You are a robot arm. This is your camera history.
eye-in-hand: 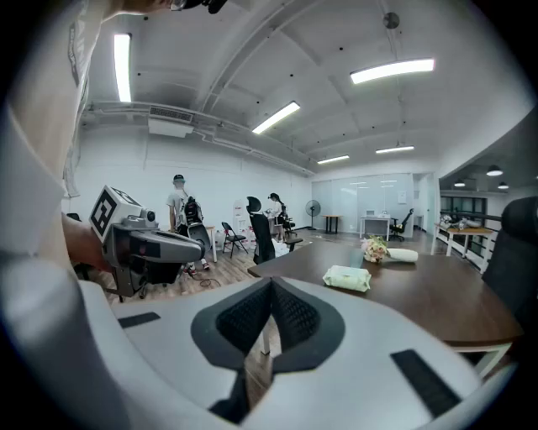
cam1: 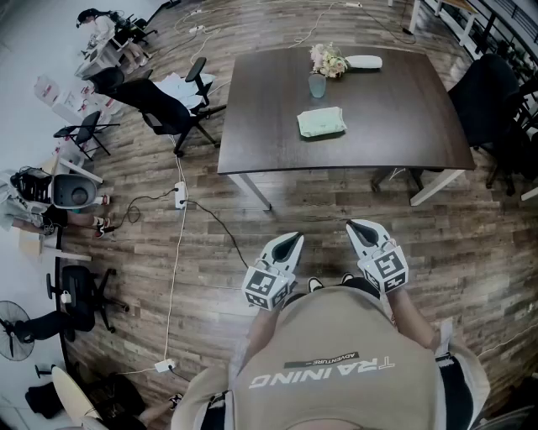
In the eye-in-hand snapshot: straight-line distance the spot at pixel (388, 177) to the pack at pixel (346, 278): 5.63 m
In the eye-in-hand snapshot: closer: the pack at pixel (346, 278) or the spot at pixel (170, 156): the pack at pixel (346, 278)
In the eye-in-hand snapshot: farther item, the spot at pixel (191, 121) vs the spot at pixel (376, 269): the spot at pixel (191, 121)
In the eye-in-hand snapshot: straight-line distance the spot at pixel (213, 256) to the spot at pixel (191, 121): 3.13 m
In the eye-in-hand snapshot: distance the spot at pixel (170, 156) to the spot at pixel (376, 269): 4.02 m
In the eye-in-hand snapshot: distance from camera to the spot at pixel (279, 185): 4.93 m
